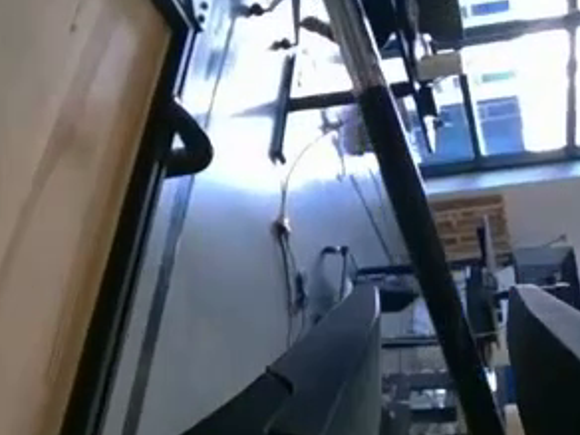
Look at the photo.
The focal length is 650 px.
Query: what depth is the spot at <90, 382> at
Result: approx. 0.493 m
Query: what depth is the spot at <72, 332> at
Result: approx. 0.497 m
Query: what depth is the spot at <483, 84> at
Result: approx. 4.832 m
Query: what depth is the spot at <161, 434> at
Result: approx. 2.135 m
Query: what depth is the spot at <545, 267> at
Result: approx. 3.448 m
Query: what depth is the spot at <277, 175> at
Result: approx. 3.258 m
